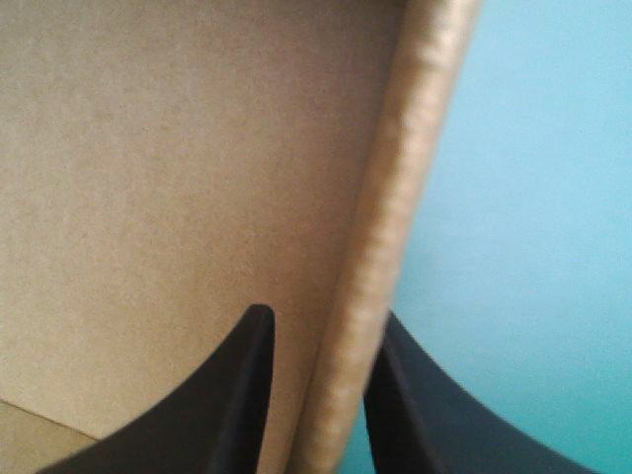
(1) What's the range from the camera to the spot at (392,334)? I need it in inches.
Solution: That's 4.0 in.
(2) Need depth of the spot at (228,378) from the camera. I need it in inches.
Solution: Depth: 3.3 in.
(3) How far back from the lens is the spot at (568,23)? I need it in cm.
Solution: Around 18.6 cm.
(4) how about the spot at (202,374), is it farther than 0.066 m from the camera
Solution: yes
